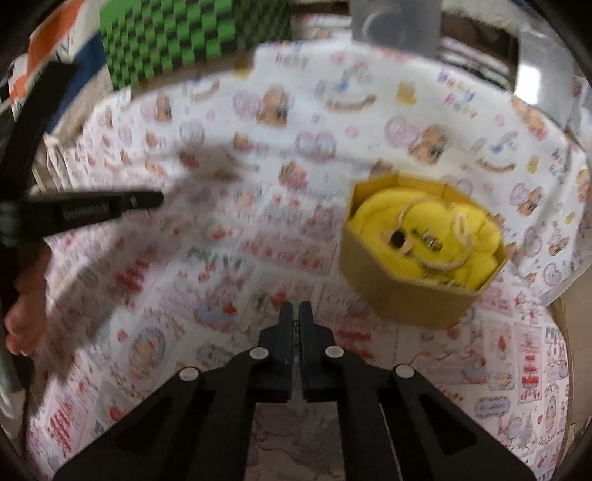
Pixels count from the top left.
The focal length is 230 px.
point x=353, y=396 depth from viewpoint - 0.05 m.
point x=402, y=376 / point x=209, y=157 distance - 0.25 m.
camera depth of point x=358, y=256 - 0.13 m.
distance from camera to point x=209, y=157 - 0.22 m.
point x=273, y=145 z distance from camera - 0.19 m.
point x=402, y=376 z-depth - 0.06 m.
